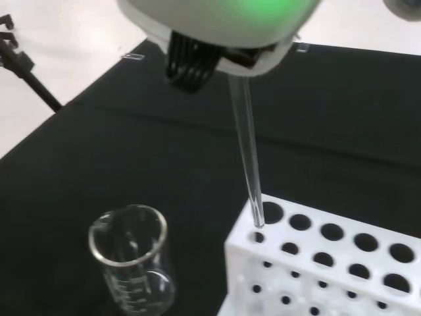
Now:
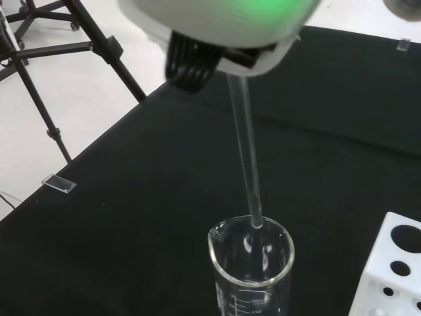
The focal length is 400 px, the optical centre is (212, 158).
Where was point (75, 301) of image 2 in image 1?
out of view
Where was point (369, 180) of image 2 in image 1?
[260, 168]
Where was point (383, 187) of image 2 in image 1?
[271, 174]
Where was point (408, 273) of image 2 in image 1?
[262, 241]
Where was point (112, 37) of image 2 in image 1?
[22, 52]
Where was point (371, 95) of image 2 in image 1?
[269, 94]
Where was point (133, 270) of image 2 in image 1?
[37, 270]
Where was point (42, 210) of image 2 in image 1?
out of view
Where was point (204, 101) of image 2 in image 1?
[118, 108]
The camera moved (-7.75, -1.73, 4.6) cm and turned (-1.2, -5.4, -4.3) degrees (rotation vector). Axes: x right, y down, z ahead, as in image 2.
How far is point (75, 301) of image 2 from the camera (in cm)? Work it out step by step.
Same point in image 1: out of view, so can't triangulate
Estimated depth ~ 41.3 cm
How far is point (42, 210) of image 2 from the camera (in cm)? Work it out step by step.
Same point in image 1: out of view, so can't triangulate
Estimated depth ~ 51.2 cm
